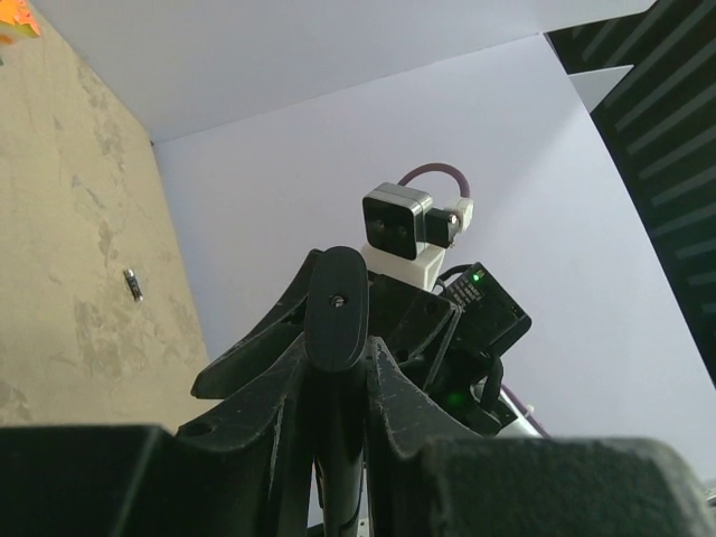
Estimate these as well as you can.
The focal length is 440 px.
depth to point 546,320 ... 0.859 meters
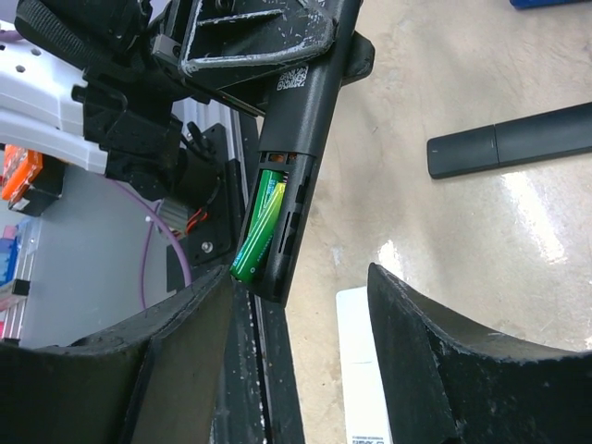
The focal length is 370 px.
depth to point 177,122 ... 0.388 meters
